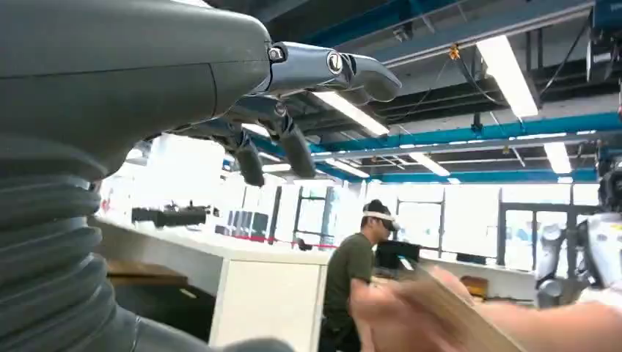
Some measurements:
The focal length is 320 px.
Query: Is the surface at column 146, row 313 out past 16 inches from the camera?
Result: Yes
